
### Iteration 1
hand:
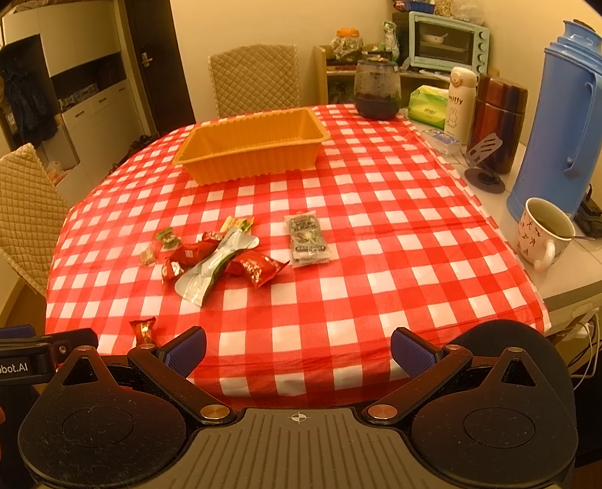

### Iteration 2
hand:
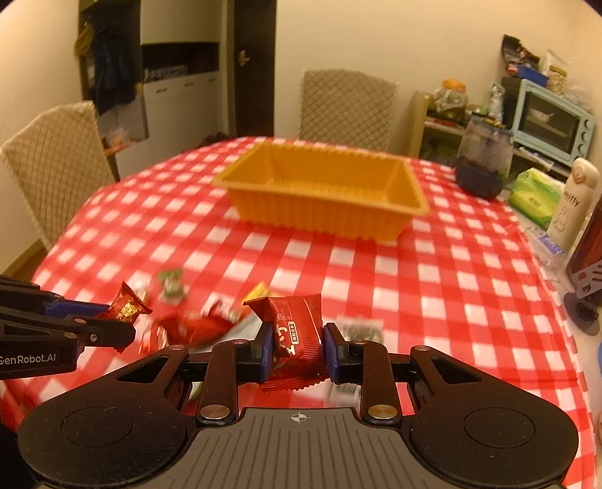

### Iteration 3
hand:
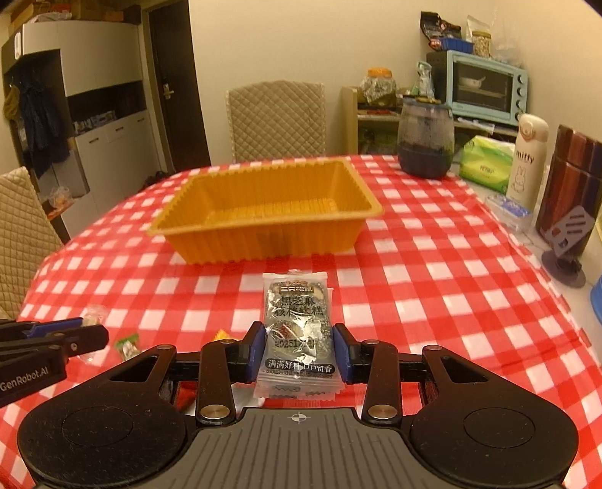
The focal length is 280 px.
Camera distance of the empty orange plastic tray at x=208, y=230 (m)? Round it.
0.30 m.

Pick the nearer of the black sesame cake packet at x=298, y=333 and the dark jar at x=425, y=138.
The black sesame cake packet.

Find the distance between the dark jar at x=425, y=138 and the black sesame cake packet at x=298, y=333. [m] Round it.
0.52 m.

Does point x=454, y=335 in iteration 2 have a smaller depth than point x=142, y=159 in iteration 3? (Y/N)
Y.

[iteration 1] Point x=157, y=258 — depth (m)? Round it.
0.37 m.

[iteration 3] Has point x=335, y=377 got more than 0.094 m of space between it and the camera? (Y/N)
Y.

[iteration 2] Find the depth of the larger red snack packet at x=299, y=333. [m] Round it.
0.13 m.

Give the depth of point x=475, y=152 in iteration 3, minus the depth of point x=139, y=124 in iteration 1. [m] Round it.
-2.24 m.

